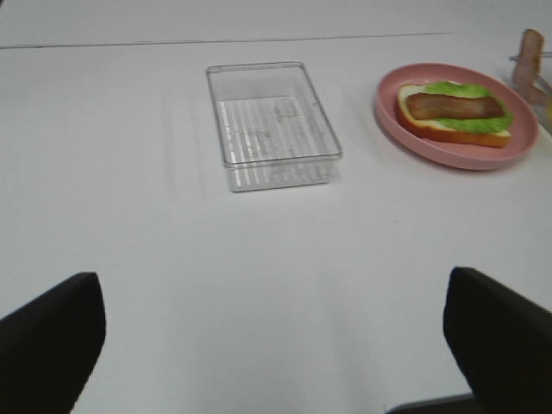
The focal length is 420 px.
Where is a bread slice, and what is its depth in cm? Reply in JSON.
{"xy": [424, 128], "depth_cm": 54.3}
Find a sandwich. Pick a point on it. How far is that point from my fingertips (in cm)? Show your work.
Where the fingertips would meet: at (274, 299), depth ~ 12.1 cm
Sandwich: at (445, 111), depth ~ 55.2 cm
Forward = object depth - fingertip depth = 55.2 - 12.1 = 43.1 cm
Right of the fingertips ~ 22.1 cm
Down from the fingertips ~ -13.0 cm
Straight-line distance = sqrt(forward**2 + right**2 + down**2) = sqrt(43.1**2 + 22.1**2 + (-13.0)**2) = 50.1 cm
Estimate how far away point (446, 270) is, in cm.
42.6
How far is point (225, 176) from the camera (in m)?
0.49
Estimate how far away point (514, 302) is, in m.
0.10
